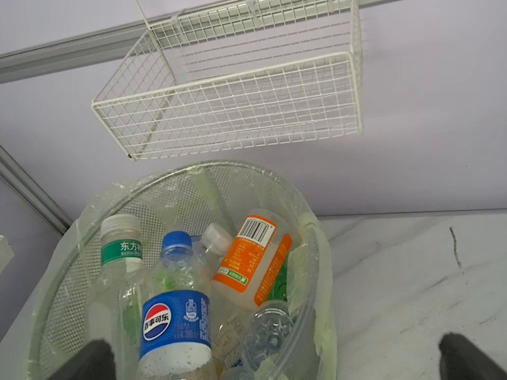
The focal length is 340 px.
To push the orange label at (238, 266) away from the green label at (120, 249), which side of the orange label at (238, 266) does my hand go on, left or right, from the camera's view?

left

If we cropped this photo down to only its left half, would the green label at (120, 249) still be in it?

yes

